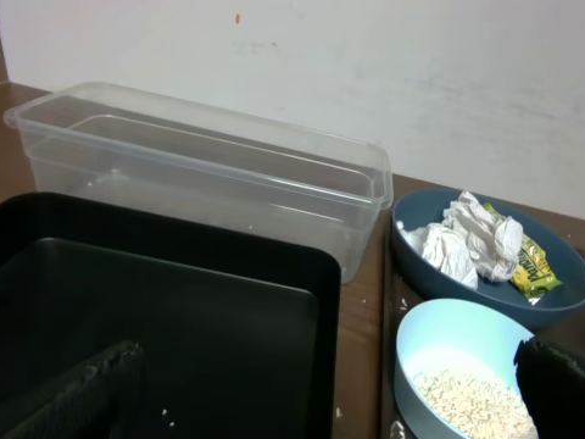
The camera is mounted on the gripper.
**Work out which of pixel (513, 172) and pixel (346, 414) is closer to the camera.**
Pretty sure it's pixel (346, 414).

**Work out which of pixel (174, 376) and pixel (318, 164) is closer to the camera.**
Pretty sure it's pixel (174, 376).

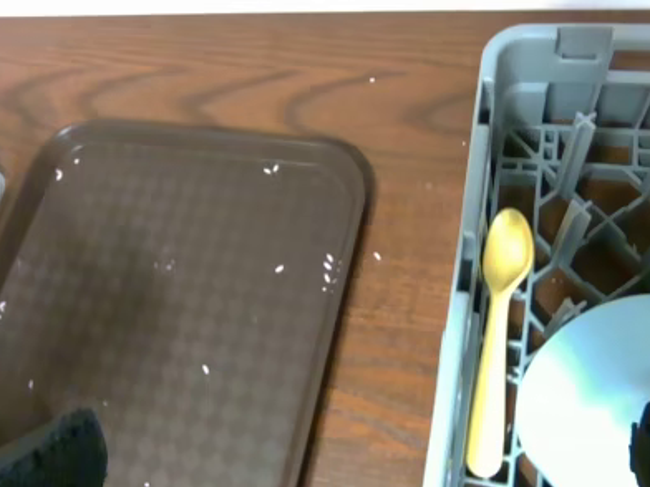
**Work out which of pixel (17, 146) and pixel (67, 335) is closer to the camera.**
Pretty sure it's pixel (67, 335).

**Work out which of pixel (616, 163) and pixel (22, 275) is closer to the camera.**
Pretty sure it's pixel (616, 163).

